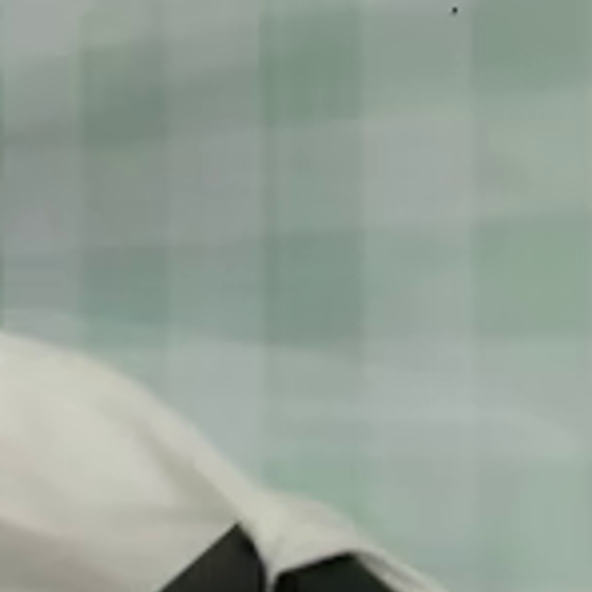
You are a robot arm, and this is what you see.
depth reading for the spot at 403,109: 32.5 cm
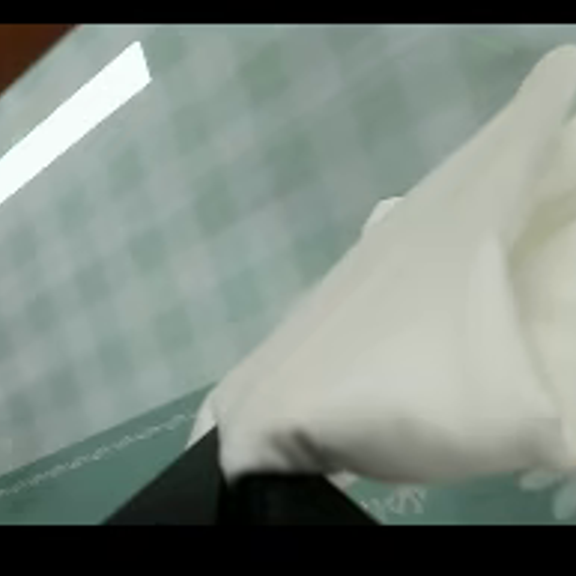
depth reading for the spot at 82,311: 66.4 cm
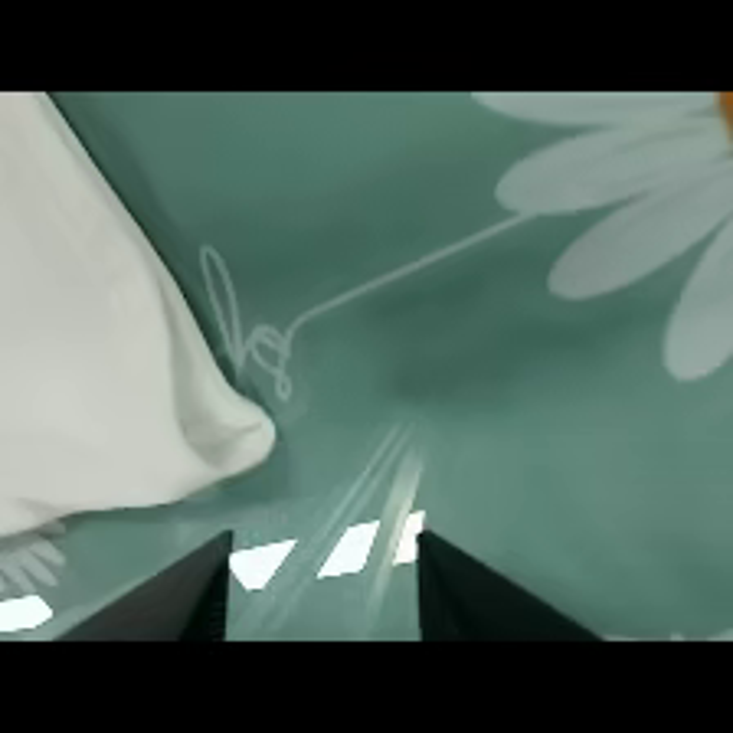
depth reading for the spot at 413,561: 23.0 cm
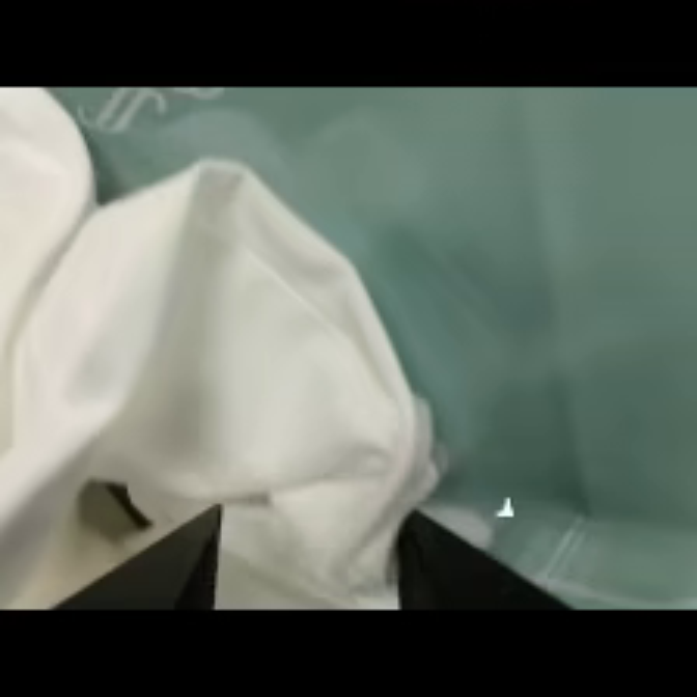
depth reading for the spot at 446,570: 15.4 cm
